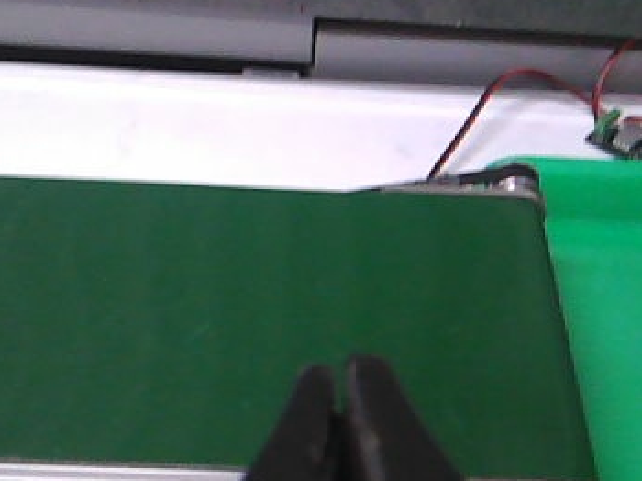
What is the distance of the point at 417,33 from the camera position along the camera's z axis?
580 mm

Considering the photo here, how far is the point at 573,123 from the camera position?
58.0 cm

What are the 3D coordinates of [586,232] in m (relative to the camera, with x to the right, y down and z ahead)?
(0.150, -0.005, 0.509)

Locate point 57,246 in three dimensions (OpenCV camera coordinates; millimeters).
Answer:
(-114, 3, 395)

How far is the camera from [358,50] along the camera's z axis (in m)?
0.591

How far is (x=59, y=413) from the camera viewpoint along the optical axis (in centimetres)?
33.8

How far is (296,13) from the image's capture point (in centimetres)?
55.1

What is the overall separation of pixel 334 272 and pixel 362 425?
0.976 ft

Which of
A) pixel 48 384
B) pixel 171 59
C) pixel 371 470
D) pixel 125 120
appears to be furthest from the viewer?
pixel 171 59

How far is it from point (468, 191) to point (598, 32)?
19.0 centimetres

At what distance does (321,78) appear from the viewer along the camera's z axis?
1.996 feet

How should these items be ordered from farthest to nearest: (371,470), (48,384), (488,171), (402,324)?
(488,171), (402,324), (48,384), (371,470)

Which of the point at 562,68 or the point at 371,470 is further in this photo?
the point at 562,68

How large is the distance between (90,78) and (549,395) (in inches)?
14.87

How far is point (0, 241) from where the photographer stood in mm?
395

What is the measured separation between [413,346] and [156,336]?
10.3 cm

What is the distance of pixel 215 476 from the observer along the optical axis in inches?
12.87

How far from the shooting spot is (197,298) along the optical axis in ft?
1.244

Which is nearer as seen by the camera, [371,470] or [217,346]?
[371,470]

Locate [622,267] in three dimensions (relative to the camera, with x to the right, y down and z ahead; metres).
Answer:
(0.164, 0.014, 0.491)

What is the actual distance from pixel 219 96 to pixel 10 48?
0.476 feet

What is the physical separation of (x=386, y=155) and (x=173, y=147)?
5.12 inches

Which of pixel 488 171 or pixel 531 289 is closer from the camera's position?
pixel 531 289
